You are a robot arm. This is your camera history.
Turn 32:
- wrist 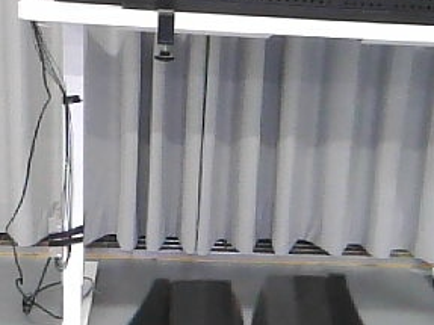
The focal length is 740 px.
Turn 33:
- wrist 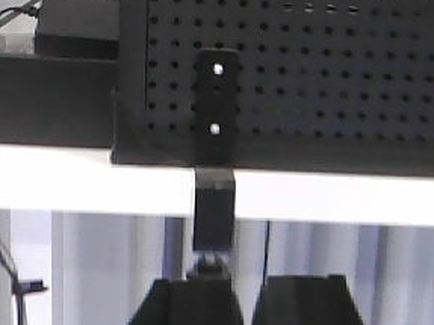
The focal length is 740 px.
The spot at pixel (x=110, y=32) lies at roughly 0.58 meters from the camera.
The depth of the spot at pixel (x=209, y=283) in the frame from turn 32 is 0.12 meters.
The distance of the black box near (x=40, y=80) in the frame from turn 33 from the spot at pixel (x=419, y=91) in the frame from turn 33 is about 0.29 meters.
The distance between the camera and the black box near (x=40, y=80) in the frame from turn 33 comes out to 0.58 meters.
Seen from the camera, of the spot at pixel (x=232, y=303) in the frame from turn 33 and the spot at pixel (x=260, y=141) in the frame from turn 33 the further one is the spot at pixel (x=260, y=141) in the frame from turn 33.
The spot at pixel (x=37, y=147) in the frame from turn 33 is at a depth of 0.59 meters.
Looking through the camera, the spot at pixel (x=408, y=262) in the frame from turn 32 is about 2.29 meters away.
